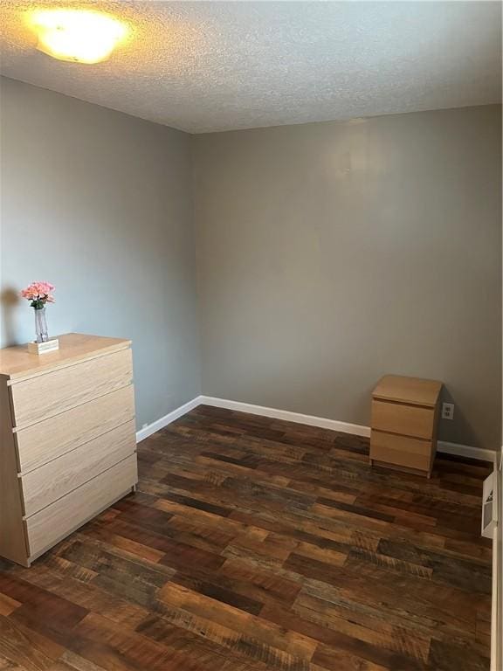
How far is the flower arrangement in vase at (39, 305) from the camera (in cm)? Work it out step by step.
Edges: (37, 282), (43, 354)
Actual size ~ 37.3 cm
Apparent size = sqrt((43 - 37)**2 + (354 - 282)**2) = 72 px
Focal length ~ 460 px
Depth = focal length * actual size / apparent size = 460 * 37.3 / 72 = 238.3 cm
